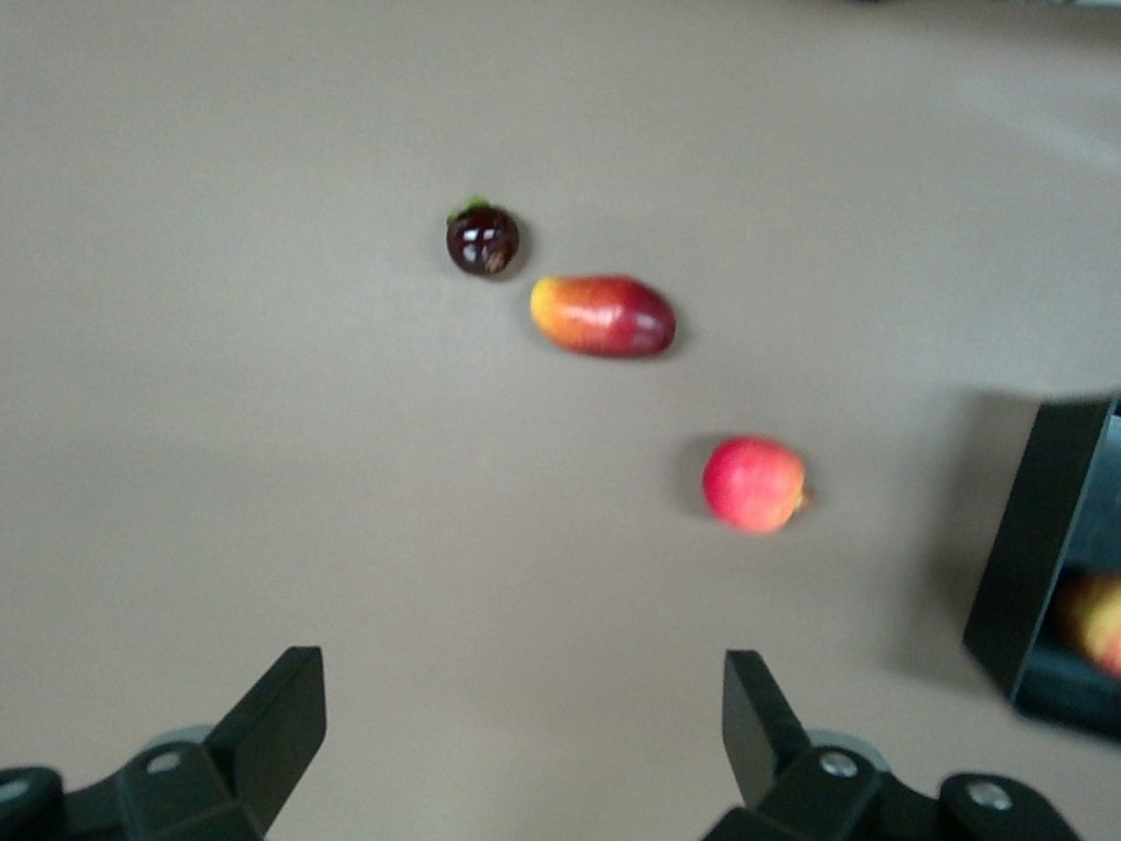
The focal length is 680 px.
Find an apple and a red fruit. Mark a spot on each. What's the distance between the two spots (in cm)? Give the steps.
Apple: at (1088, 600), depth ≈ 50.7 cm
Red fruit: at (598, 314), depth ≈ 53.5 cm
Offset across the image ≈ 42.9 cm
Depth offset = 53.5 - 50.7 = 2.8 cm
Straight-line distance = √(offset across the image² + depth offset²) = √(42.9² + 2.8²) = 43.0 cm
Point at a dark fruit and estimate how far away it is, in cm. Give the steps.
Position in the image: (484, 237)
Edge pixels: (456, 263), (507, 212)
Span in pixels = √((507 - 456)² + (263 - 212)²) = 72 px
Real span ≈ 5.9 cm
Distance = focal length × real span / span in pixels = 680 × 5.9 / 72 = 55.7 cm
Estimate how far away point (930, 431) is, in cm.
56.0
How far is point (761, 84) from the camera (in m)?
0.556
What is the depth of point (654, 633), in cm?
60.7
